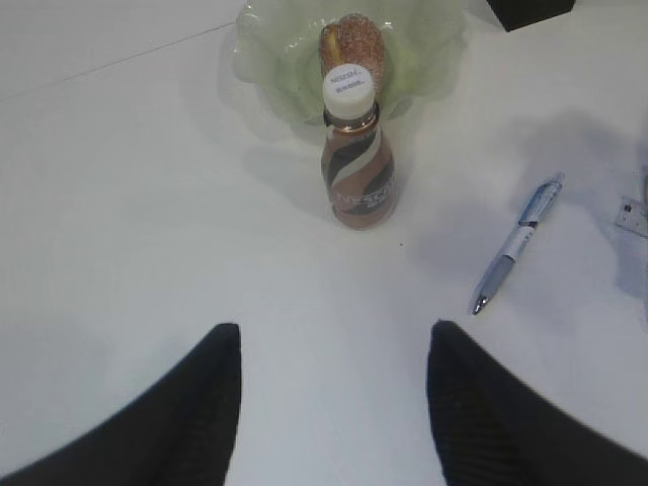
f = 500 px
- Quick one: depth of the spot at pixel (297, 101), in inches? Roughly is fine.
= 20
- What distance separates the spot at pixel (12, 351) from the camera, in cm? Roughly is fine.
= 43
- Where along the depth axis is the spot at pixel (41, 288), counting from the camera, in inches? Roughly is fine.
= 18
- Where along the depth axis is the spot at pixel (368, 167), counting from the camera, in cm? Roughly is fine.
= 36
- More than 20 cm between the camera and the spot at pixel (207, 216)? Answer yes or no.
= Yes
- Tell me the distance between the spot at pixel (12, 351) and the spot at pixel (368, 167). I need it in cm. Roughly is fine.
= 35
